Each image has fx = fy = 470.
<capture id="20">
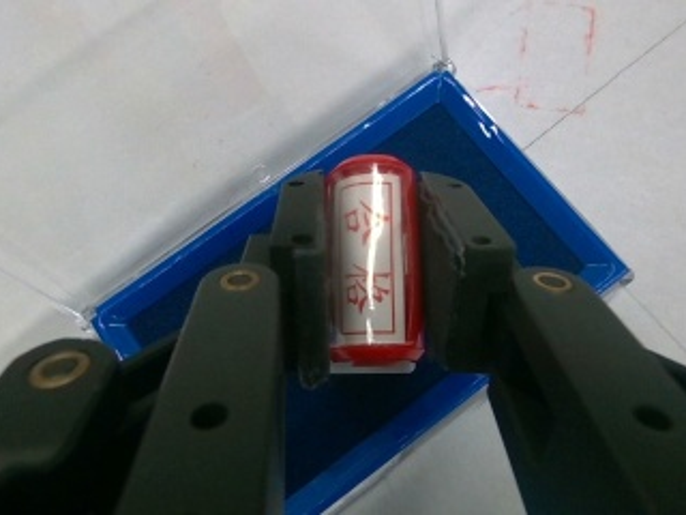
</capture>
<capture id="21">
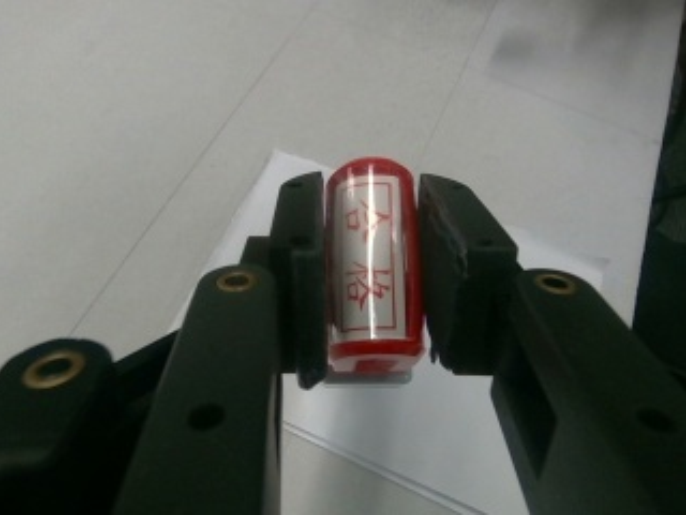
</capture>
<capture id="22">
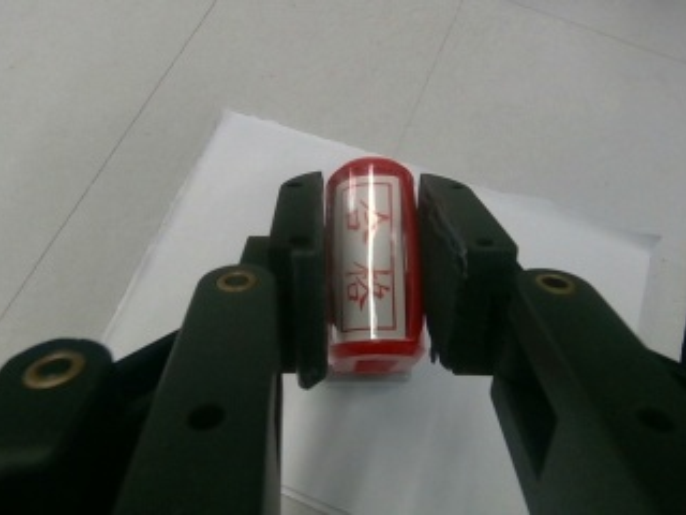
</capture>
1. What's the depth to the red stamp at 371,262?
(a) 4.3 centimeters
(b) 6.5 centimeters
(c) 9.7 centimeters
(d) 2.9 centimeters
c
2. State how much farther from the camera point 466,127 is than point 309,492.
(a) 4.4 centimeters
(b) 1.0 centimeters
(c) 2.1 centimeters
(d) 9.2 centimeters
a
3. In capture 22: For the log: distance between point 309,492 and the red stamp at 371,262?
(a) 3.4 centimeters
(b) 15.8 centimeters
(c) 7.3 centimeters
c
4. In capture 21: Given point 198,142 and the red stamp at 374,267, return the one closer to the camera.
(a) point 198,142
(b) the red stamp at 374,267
b
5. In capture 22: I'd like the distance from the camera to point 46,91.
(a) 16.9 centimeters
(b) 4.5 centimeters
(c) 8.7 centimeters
a
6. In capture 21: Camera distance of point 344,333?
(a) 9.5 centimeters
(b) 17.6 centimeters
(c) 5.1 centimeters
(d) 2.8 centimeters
a
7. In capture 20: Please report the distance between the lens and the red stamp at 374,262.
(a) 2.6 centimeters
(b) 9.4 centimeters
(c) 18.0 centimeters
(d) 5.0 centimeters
b
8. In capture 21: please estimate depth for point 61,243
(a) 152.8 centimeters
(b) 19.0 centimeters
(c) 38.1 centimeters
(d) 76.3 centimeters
b
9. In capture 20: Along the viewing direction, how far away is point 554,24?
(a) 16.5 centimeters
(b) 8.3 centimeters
a
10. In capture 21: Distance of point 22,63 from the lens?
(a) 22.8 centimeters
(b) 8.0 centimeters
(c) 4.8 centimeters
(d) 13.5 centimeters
a
